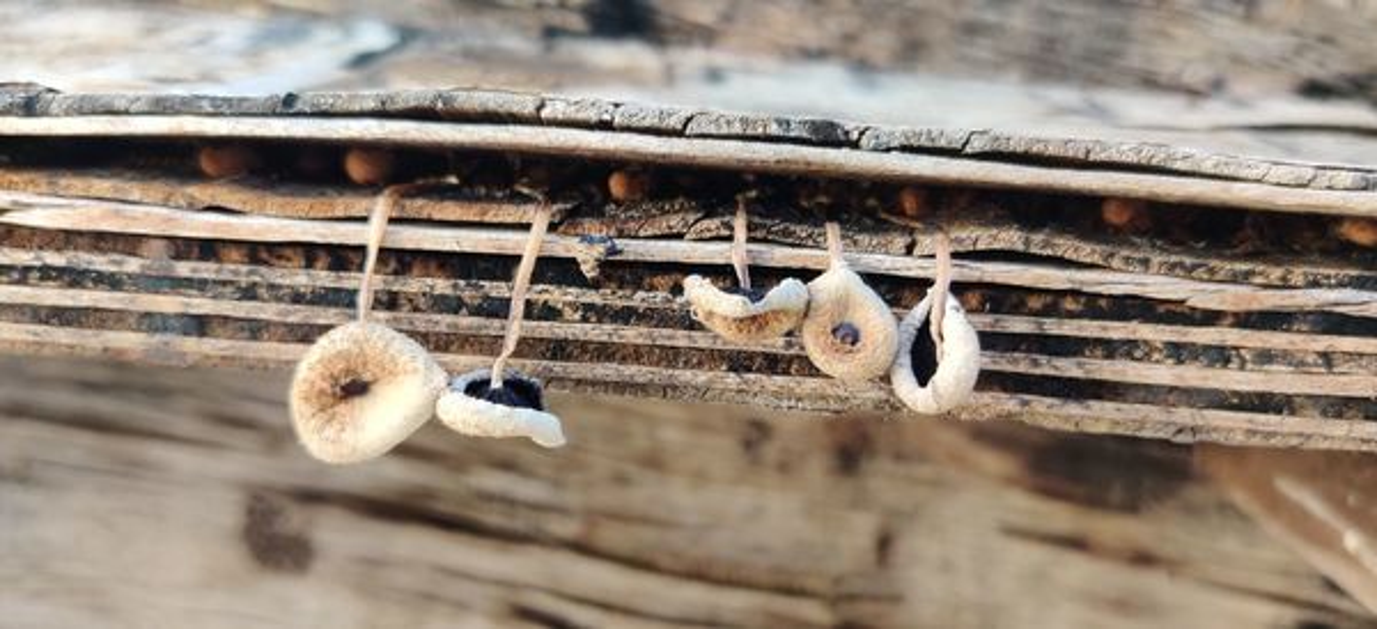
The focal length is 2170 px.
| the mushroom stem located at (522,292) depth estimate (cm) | 13.0 |
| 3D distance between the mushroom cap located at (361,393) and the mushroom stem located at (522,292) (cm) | 1.1 |
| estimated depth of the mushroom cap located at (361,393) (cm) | 12.8 |
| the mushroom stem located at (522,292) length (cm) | 1.1 |
